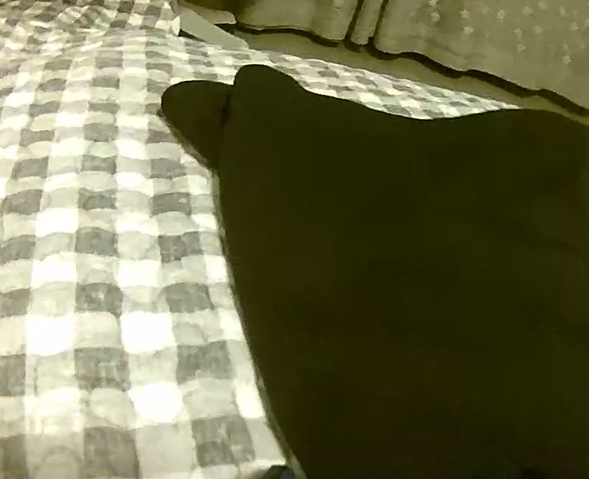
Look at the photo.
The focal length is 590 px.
Question: What's the distance from my viewpoint to the black garment seen at (450, 293)? Answer in a sentence.
Answer: The estimated depth of the black garment seen at (450, 293) from the camera is 22.8 cm.

Question: How far off is the spot at (280, 148) from whoever took this picture? Answer in a sentence.
Answer: The estimated depth of the spot at (280, 148) from the camera is 27.5 cm.

Question: The spot at (297, 7) or the spot at (27, 76): which one is farther away from the camera? Answer in a sentence.
Answer: In terms of distance to the camera, between the spot at (297, 7) and the spot at (27, 76) the larger belongs to the spot at (297, 7).

Question: What's the as-the-crow-flies distance from the black garment seen at (450, 293) to the spot at (297, 7)? Answer in a sentence.
Answer: Going straight from the black garment seen at (450, 293) to the spot at (297, 7) covers 176.1 cm.

Question: camera to the spot at (442, 16) longer than camera to the spot at (272, 437)?
Answer: Yes.

Question: Checking: how far is the spot at (215, 219) from my camera right now? Answer in a sentence.
Answer: In this image, the depth of the spot at (215, 219) is roughly 24.9 cm.

Question: camera to the spot at (509, 208) distance pls
Answer in a sentence.
Answer: The distance between the lens and the spot at (509, 208) is 28.3 cm.

Question: Measure the spot at (509, 208) to the spot at (280, 148), straight line. Answer in a sentence.
Answer: The spot at (509, 208) and the spot at (280, 148) are 11.8 cm apart.

